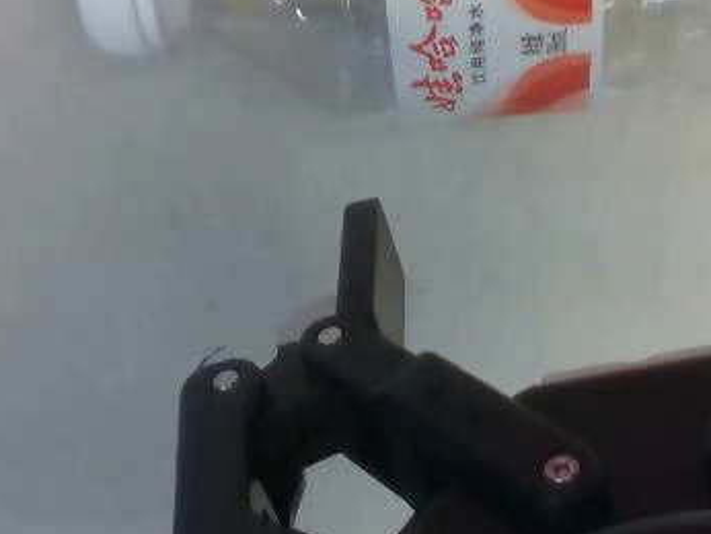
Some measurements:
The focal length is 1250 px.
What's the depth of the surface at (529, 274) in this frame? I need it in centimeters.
Roughly 40.8 centimeters from the viewpoint.
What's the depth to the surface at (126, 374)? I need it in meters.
Approximately 0.444 meters.
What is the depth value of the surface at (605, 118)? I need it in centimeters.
It's about 36.9 centimeters away.
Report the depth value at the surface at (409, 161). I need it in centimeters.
Estimated at 38.2 centimeters.
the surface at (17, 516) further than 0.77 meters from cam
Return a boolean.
False
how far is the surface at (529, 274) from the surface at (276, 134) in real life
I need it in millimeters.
They're about 95 millimeters apart.
